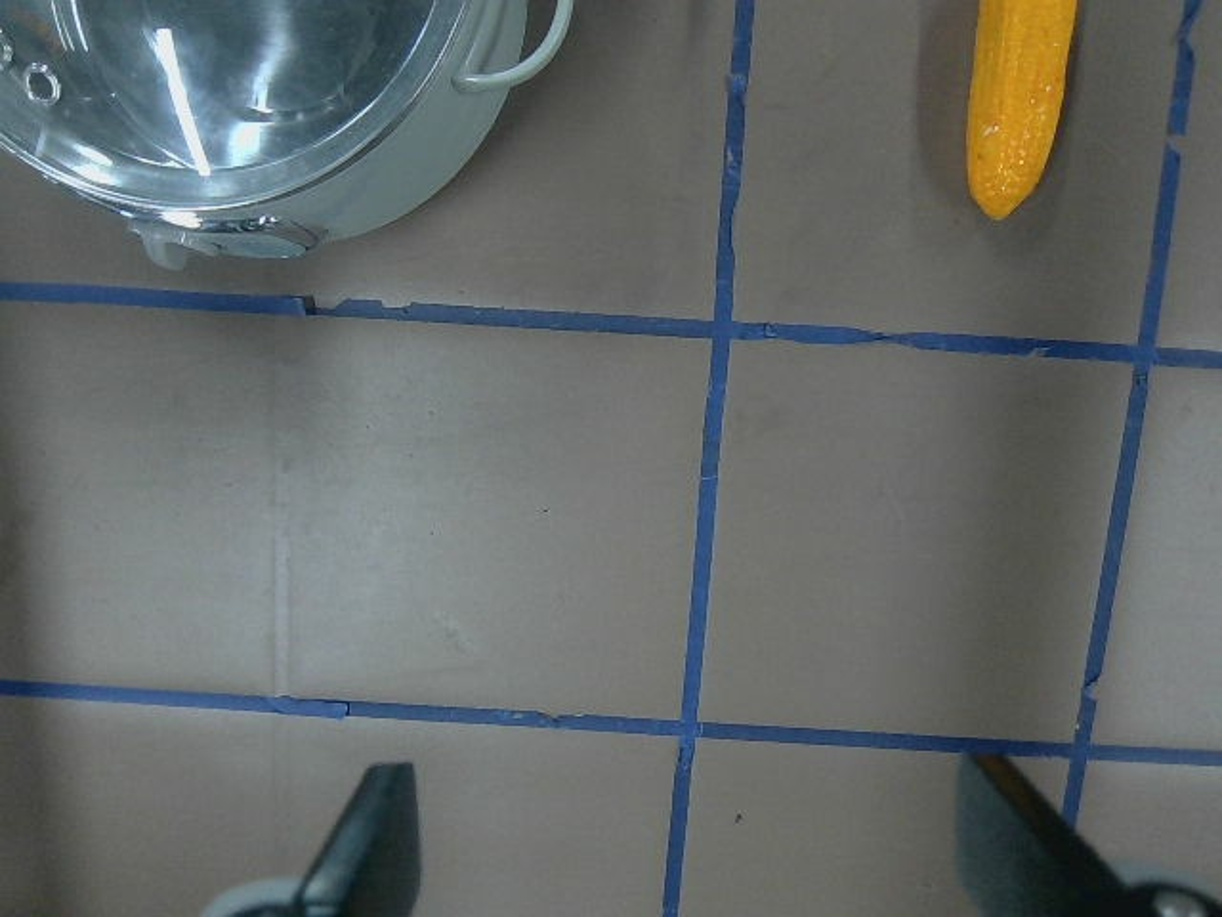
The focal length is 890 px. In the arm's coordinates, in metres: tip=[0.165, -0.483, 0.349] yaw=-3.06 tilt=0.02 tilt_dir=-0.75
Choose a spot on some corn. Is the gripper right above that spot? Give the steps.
Corn: at (1024, 37)
Spot straight below the gripper: (644, 498)
Gap right in the picture ≈ 0.187 m
Gap up in the picture ≈ 0.230 m
Picture right, in the arm's axes = (cos(yaw), sin(yaw)) = (cos(-3.06), sin(-3.06)) = (-0.997, -0.082)
Picture up, in the arm's axes = (-sin(yaw), cos(yaw)) = (0.082, -0.997)
Move = gap right · picture right + gap up · picture up = 0.187 · (-0.997, -0.082) + 0.230 · (0.082, -0.997) = (-0.168, -0.245) m
Target = tip + move = (0.165, -0.483) + (-0.168, -0.245) = (-0.003, -0.728) m
Length of the move = √((-0.168)² + (-0.245)²) = 0.297 m
Lined up (within 0.02 m)? 0.297 ≥ 0.02, so no
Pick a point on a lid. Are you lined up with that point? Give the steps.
Lid: at (149, 104)
Spot straight below the gripper: (644, 498)
Gap right in the picture ≈ -0.222 m
Gap up in the picture ≈ 0.197 m
Picture right, in the arm's axes = (cos(yaw), sin(yaw)) = (cos(-3.06), sin(-3.06)) = (-0.997, -0.082)
Picture up, in the arm's axes = (-sin(yaw), cos(yaw)) = (0.082, -0.997)
Move = gap right · picture right + gap up · picture up = -0.222 · (-0.997, -0.082) + 0.197 · (0.082, -0.997) = (0.237, -0.178) m
Target = tip + move = (0.165, -0.483) + (0.237, -0.178) = (0.402, -0.661) m
Length of the move = √(0.237² + (-0.178)²) = 0.296 m
Lined up (within 0.02 m)? 0.296 ≥ 0.02, so no
